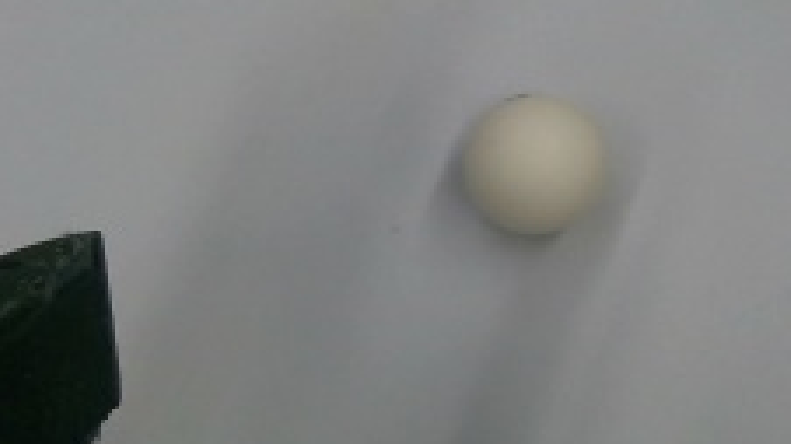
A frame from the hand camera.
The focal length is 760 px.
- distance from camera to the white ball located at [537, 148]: 20.6 centimetres
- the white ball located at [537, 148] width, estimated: 3.9 centimetres
